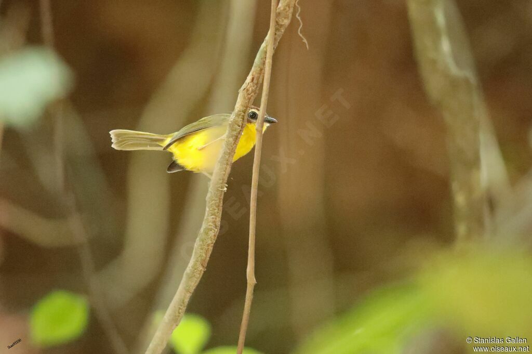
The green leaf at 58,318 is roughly 0.043 m across.
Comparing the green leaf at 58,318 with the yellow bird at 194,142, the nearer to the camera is the yellow bird.
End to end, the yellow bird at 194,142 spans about 0.110 m.
